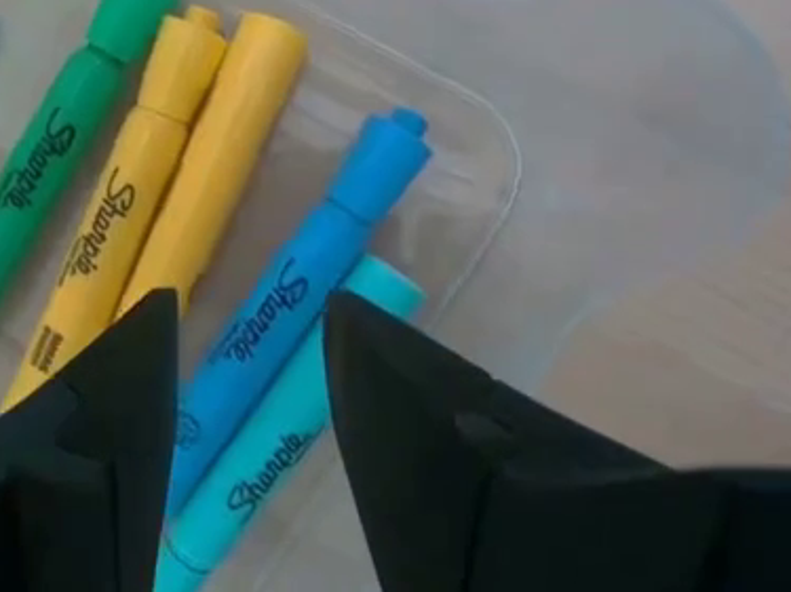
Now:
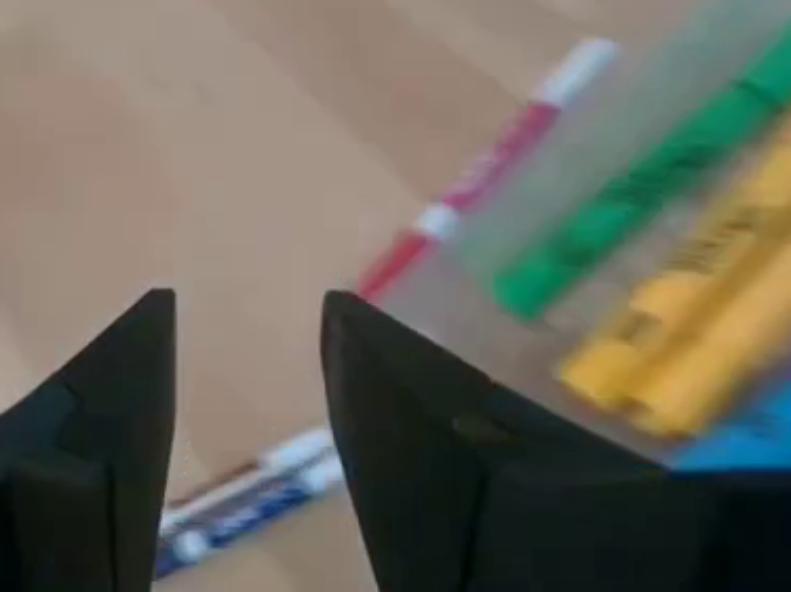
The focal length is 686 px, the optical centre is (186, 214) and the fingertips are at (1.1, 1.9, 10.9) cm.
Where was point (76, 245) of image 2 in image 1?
out of view
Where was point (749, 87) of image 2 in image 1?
[93, 48]
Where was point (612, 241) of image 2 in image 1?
[8, 256]
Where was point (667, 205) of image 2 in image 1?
[49, 202]
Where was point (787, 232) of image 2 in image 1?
[155, 208]
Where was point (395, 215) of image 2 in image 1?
out of view
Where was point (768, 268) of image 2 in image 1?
[144, 252]
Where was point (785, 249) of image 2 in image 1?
[154, 226]
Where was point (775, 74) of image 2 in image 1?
[107, 29]
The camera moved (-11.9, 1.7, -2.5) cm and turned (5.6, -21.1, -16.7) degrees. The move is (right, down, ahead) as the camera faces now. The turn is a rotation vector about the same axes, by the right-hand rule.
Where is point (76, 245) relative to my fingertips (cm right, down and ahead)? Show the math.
In image 1: out of view, so can't triangulate
Estimated depth ≈ 34.5 cm
Right of the camera = (x − centre x) × depth ÷ focal length = (76 − 186) × 34.5 ÷ 686 = -5.5 cm
Down from the camera = (y − centre y) × depth ÷ focal length = (245 − 214) × 34.5 ÷ 686 = 1.6 cm
Offset = (right, down, depth) − fingertips = (-5.5, 1.6, 34.5) − (1.1, 1.9, 10.9) = (-6.6, -0.3, 23.6) cm
Would closing now pinch that exact spot? no
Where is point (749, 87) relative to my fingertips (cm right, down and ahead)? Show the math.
In image 1: (93, 48)
Lens distortion: small
Without the rotation = (93, 48) rotated by (-5.6, 21.1, 16.7) degrees = (388, 131)
Parallax in x = 388 − 749 = -361 px
Pixels from centre = 388 − 186 = 202 px
Depth = (focal length × move right − pixels from centre × move ahead) ÷ parallax = (686 × (-11.9) − 202 × (-2.5)) ÷ (-361) = (-8163.4 − (-505)) ÷ (-361) = -7658.4 ÷ (-361) = 21.2 cm
Right of the camera ≈ 17.6 cm
Down from the camera ≈ -4.0 cm
Offset = (right, down, depth) − fingertips = (17.6, -4.0, 21.2) − (1.1, 1.9, 10.9) = (16.5, -5.9, 10.3) cm
Would closing now pinch that exact spot? no
